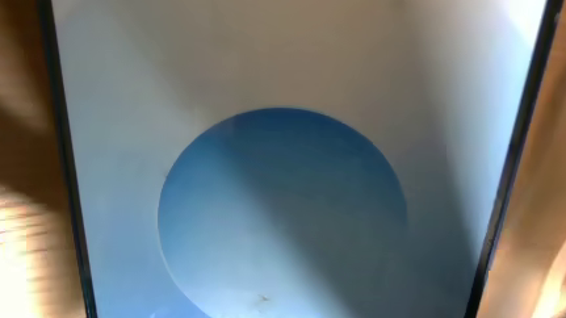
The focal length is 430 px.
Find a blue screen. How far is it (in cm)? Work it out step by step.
Location: (279, 239)
Endpoints: (82, 212), (491, 212)
Apparent size = 491 - 82 = 409 px
Physical size ≈ 7.1 cm
Depth = focal length · physical size / apparent size = 430 · 7.1 / 409 = 7.5 cm
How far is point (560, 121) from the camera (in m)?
0.32
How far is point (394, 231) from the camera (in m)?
0.07
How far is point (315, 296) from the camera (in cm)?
7.9
